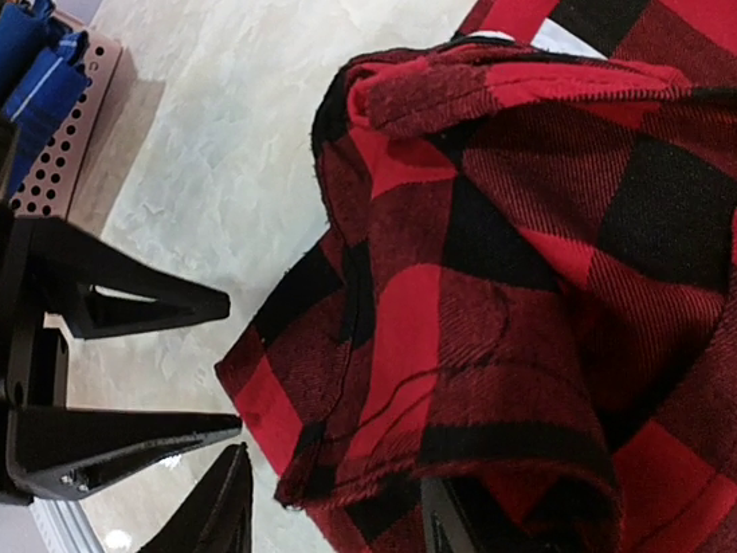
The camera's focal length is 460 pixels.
(1) Would a gripper starting at the left edge of the image have more or less risk of hitting the plaid shirt at (518, 312) than one at the right edge?
Solution: less
(2) Were the perforated pinkish basket at (47, 191) exchanged with an item placed at the very middle of the picture, in which direction, left or right, would the perforated pinkish basket at (47, 191) be carried?
Solution: right
(3) Suppose the image is cut down the middle and the two halves trade places. Would the part of the perforated pinkish basket at (47, 191) then sit in the right-hand half?
Solution: yes
